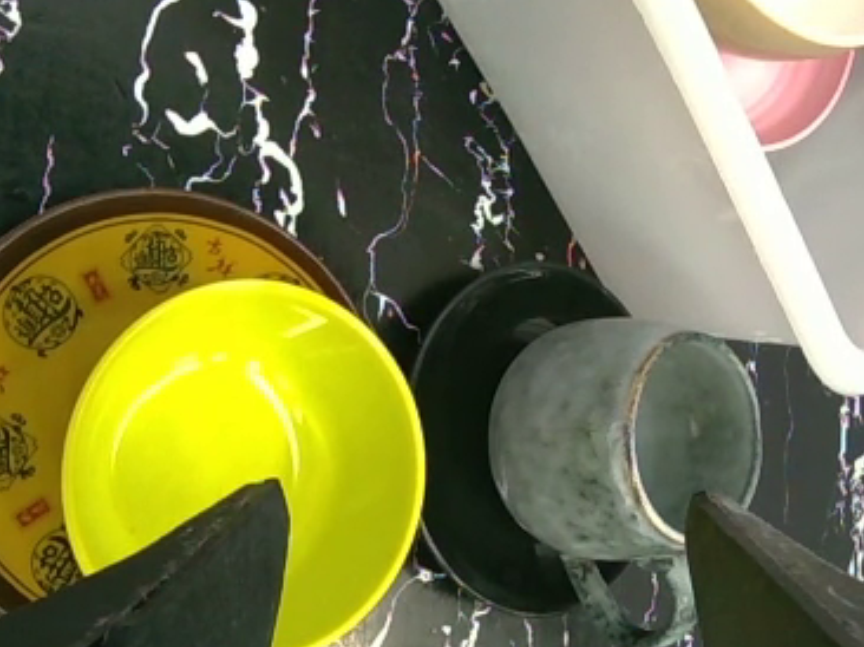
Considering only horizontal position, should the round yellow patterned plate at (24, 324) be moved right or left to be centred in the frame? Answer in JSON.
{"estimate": "right"}
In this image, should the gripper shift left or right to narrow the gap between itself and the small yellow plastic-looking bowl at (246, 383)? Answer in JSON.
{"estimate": "left"}
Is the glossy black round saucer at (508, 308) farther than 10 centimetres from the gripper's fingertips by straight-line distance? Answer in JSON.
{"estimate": true}
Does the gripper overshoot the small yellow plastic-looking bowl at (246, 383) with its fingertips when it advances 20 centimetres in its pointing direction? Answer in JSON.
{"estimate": true}
